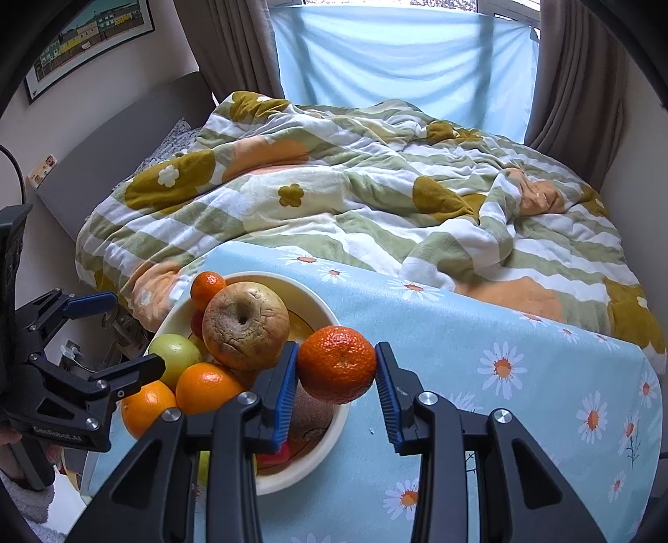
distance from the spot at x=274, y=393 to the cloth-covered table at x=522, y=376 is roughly 22.9 cm
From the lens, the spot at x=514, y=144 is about 74.5 cm away.
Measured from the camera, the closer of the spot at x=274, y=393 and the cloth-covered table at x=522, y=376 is the spot at x=274, y=393.
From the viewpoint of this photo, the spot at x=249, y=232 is 60.7 cm away.
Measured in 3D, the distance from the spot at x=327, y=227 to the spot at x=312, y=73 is 112.4 cm.
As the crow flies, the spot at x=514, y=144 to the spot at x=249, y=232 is 106.1 cm.
